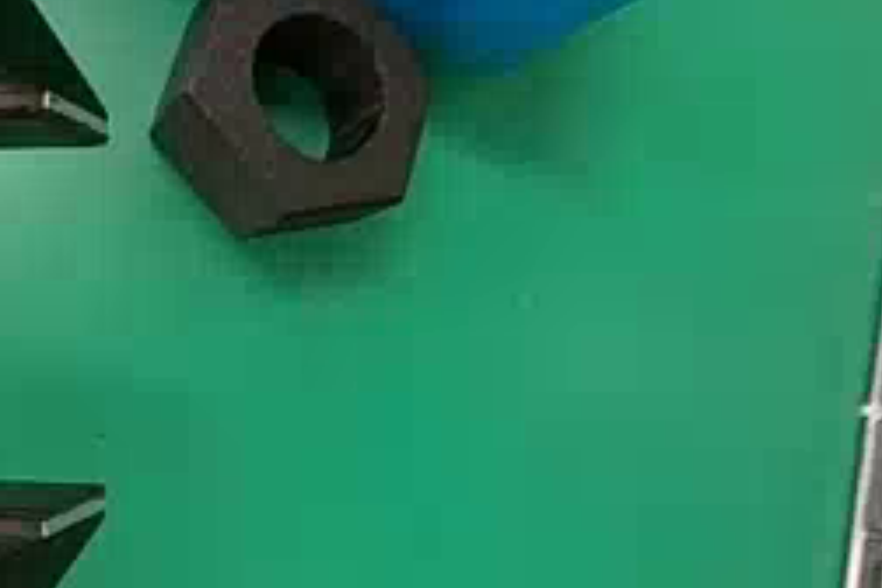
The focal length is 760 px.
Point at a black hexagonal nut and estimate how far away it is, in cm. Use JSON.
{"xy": [288, 19], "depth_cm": 25.9}
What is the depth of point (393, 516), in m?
0.320
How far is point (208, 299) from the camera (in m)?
0.285
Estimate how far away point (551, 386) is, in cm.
36.9
